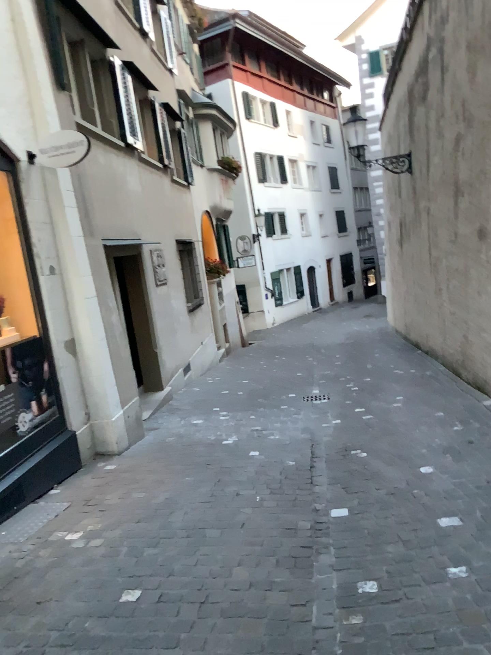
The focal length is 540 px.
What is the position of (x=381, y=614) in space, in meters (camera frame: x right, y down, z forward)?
(0.55, 1.19, 2.20)

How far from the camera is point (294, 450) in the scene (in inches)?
179

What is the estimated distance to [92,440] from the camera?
499 centimetres

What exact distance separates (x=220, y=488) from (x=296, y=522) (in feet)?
2.66

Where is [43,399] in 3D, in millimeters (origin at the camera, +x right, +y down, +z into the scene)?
(-1612, 632, 4352)

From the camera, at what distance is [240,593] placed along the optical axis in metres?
2.46

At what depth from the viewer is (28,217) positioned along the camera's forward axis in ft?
14.7

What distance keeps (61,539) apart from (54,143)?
3.05 m

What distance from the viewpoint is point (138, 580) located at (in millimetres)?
2650

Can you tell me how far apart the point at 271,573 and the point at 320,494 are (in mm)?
995

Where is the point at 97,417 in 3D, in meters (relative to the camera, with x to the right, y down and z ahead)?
(-1.35, 0.89, 4.99)

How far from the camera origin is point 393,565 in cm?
253

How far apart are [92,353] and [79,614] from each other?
285 cm

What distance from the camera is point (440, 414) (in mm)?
4938

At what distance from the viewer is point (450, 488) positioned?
129 inches

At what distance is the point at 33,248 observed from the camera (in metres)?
4.50

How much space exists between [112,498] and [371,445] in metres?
2.05

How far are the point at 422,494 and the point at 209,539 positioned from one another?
1303mm
